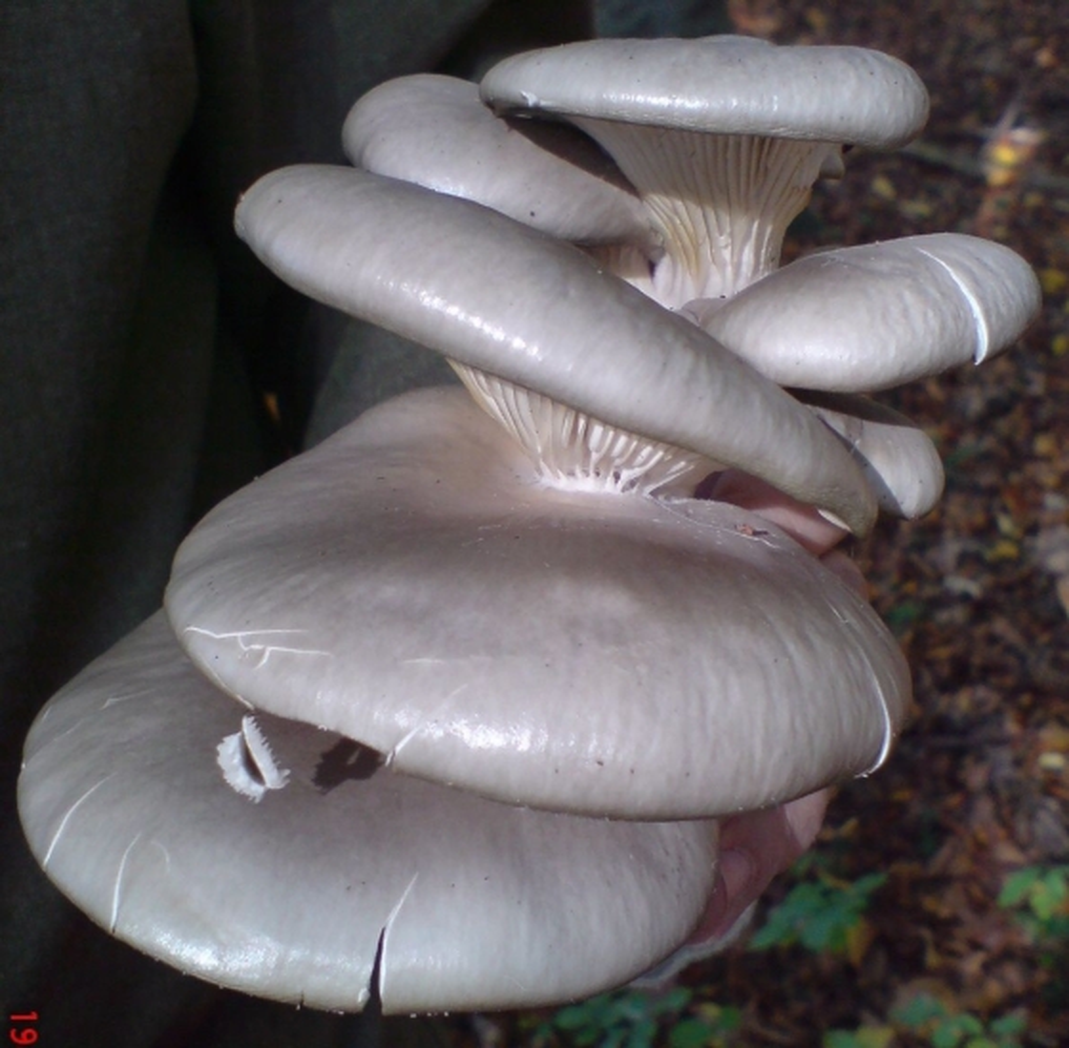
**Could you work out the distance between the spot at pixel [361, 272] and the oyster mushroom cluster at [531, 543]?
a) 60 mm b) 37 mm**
a

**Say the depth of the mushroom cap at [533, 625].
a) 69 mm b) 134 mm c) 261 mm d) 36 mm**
c

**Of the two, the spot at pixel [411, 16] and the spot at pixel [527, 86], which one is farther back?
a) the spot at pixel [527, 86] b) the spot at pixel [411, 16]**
b

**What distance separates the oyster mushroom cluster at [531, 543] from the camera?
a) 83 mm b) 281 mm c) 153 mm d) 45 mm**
b

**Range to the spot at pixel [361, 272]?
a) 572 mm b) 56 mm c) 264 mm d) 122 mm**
c

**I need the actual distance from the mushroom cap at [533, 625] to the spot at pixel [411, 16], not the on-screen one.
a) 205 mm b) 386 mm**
a

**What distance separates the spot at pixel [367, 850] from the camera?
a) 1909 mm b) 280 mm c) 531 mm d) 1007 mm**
b

